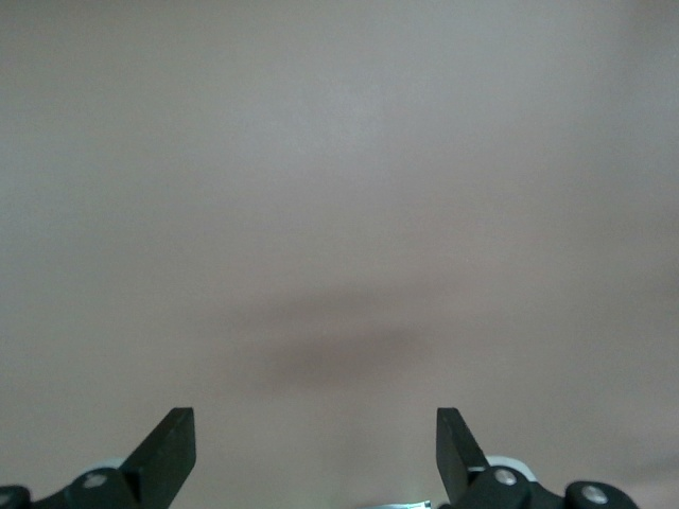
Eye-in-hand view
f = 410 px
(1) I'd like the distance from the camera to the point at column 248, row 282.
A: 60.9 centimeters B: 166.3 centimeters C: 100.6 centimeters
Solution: A
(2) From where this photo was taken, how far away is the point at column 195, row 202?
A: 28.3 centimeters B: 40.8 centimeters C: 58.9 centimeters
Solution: C
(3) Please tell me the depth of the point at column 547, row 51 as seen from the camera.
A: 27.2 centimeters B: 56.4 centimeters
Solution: B
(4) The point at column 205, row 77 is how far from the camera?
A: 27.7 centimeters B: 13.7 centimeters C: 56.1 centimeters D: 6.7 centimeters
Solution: C
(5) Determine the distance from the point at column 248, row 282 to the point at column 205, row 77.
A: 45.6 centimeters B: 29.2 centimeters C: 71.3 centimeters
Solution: B
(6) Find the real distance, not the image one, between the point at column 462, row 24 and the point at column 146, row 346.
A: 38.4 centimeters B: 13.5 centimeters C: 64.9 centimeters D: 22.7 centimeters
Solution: C
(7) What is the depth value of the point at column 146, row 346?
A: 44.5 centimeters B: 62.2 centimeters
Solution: B
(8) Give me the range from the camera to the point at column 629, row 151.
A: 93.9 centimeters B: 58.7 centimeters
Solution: B
